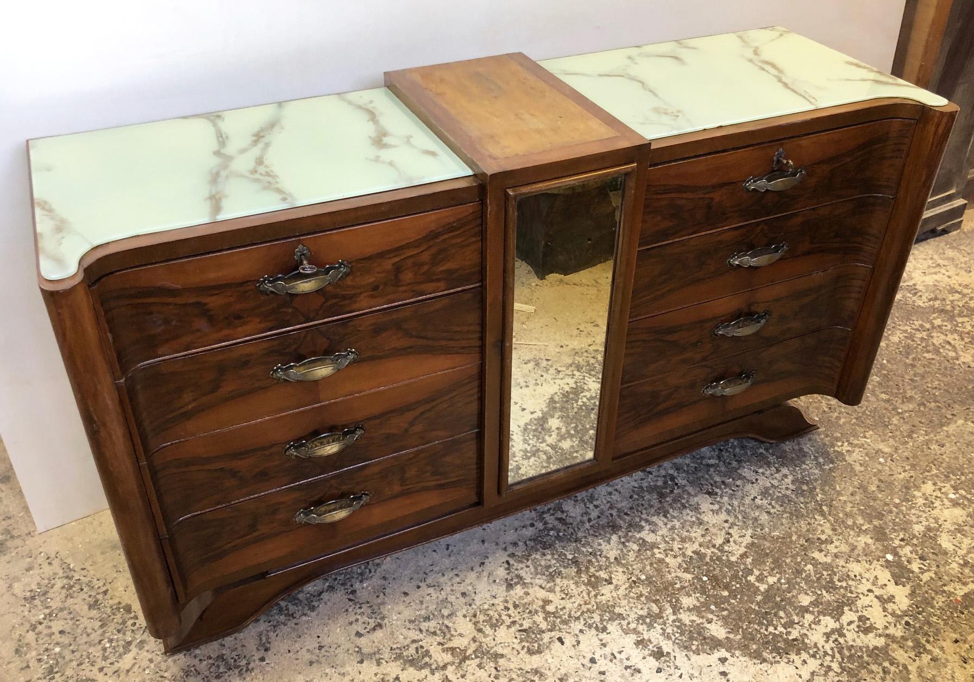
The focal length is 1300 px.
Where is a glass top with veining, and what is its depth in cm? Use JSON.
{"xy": [724, 82], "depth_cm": 247.4}
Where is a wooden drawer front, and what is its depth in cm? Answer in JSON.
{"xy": [246, 311], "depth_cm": 208.0}
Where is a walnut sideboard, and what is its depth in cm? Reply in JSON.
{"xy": [465, 293], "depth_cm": 222.4}
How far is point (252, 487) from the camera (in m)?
2.257
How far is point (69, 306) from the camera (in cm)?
191.9
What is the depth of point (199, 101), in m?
2.382
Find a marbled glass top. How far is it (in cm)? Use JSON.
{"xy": [224, 169], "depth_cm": 215.1}
